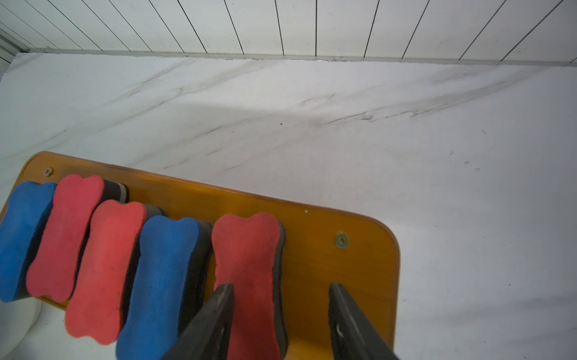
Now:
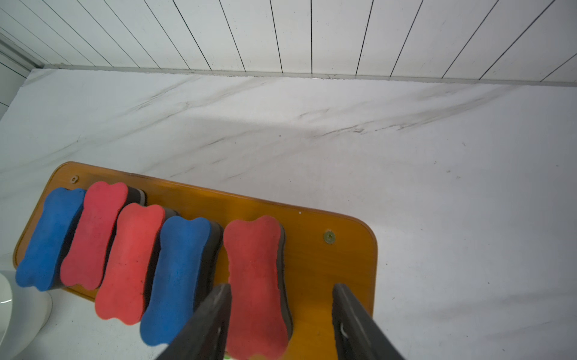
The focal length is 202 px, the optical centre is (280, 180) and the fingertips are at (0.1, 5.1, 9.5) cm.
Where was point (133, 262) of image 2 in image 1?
[109, 270]
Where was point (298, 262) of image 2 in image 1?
[302, 270]
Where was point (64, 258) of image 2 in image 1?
[30, 263]
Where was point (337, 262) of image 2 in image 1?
[350, 271]
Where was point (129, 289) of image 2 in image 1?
[103, 302]
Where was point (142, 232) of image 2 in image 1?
[119, 235]
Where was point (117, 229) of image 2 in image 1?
[91, 230]
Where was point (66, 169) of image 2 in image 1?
[39, 160]
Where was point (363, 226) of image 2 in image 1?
[383, 229]
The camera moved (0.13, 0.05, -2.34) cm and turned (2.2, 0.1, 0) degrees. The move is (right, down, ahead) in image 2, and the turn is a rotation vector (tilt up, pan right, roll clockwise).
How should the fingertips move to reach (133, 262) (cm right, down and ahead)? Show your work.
Same point in image 1: (109, 270)
Lens distortion: small
With the camera's turn undone = (109, 270) rotated by (-2.2, -0.1, 0) degrees = (105, 280)
Disparity in x = 105 - 133 = -28 px
Pixels from centre = 105 - 280 = -175 px
Depth = (focal length * move right - pixels from centre * move ahead) / disparity = (202 * 0.13 - (-175) * (-2.34)) / (-28) = (26.26 - 409.5) / (-28) = -383.24 / (-28) = 13.7 cm
Right of the camera ≈ -10.0 cm
Down from the camera ≈ 5.2 cm
Offset = (right, down, depth) - fingertips = (-10.0, 5.2, 13.7) - (0.1, 5.1, 9.5) = (-10.1, 0.1, 4.2) cm
Between the fingers? no
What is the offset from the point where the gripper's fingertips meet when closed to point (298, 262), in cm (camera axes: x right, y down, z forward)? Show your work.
Same point in image 1: (302, 270)
Lens distortion: small
With the camera's turn undone = (302, 270) rotated by (-2.2, -0.1, 0) degrees = (302, 279)
Disparity in y = 279 - 262 = 17 px
Pixels from centre = 279 - 180 = 99 px
Depth = (focal length * move down - pixels from centre * move ahead) / disparity = (202 * 0.05 - 99 * (-2.34)) / 17 = (10.1 - (-231.66)) / 17 = 241.76 / 17 = 14.2 cm
Right of the camera ≈ 1.3 cm
Down from the camera ≈ 5.4 cm
Offset = (right, down, depth) - fingertips = (1.3, 5.4, 14.2) - (0.1, 5.1, 9.5) = (1.2, 0.3, 4.7) cm
Between the fingers? no
